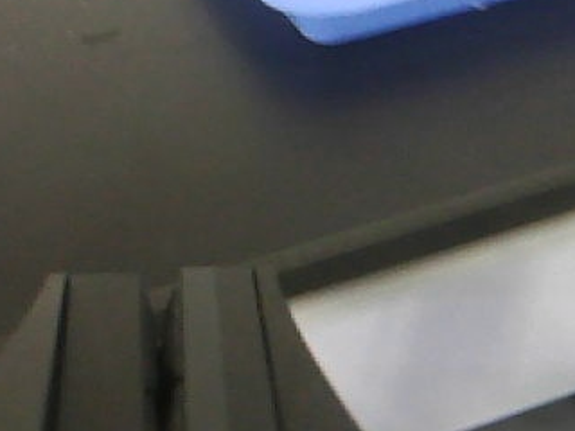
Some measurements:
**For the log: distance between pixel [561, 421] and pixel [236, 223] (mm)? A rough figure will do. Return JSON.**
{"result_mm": 963}

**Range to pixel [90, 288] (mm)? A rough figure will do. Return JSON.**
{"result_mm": 106}

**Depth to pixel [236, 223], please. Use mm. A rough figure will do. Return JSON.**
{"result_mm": 352}

